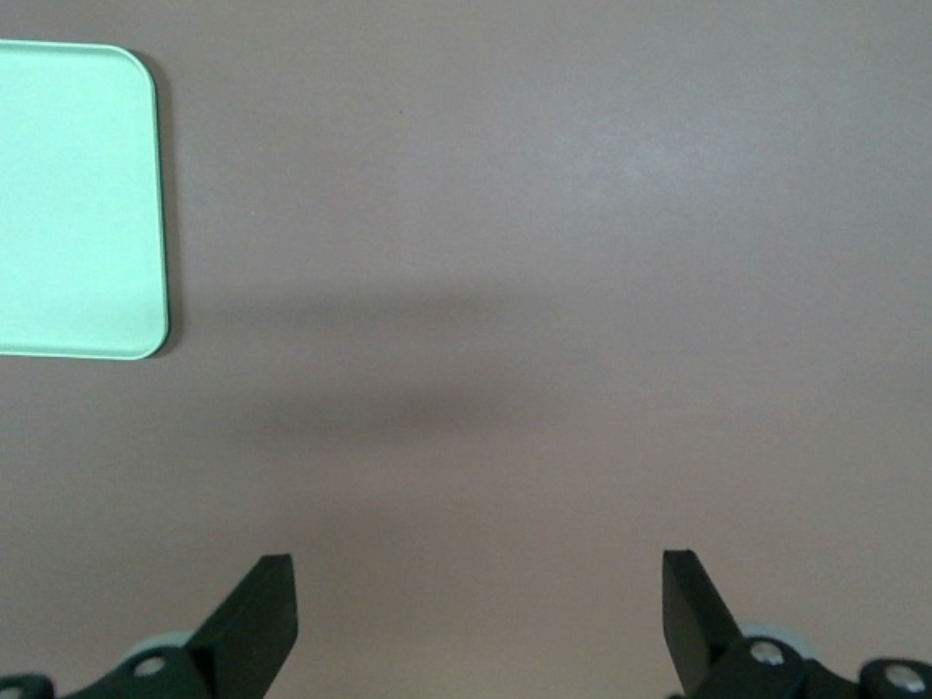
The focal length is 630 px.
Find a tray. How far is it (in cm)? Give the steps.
Position in the image: (81, 189)
Endpoints: (83, 46), (83, 357)
Size in pixels = 357 − 46 = 311 px
Actual size ≈ 26.8 cm
Depth = focal length × actual size / size in pixels = 630 × 26.8 / 311 = 54.3 cm
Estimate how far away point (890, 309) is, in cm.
54.8
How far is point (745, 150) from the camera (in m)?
0.524
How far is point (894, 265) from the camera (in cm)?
54.0
